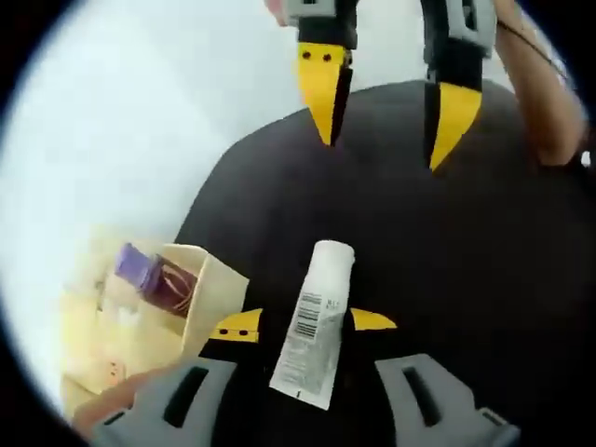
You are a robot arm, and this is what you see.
**Question:** i need the depth for the pale wooden drawer at pixel <219, 289>
(in cm) Format: JSON
**Answer:** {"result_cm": 14.2}

**Question:** Checking: how far is the purple cap at pixel <154, 279> from my camera right now? (in cm) Format: JSON
**Answer:** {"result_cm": 11.1}

**Question:** Is the spot at <392, 97> or the spot at <148, 297> the nearer one? Format: JSON
**Answer:** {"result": "spot at <148, 297>"}

**Question:** How distant is the purple cap at pixel <154, 279> from the white cosmetic tube at pixel <312, 326>? (in cm) Format: JSON
**Answer:** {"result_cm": 11.6}

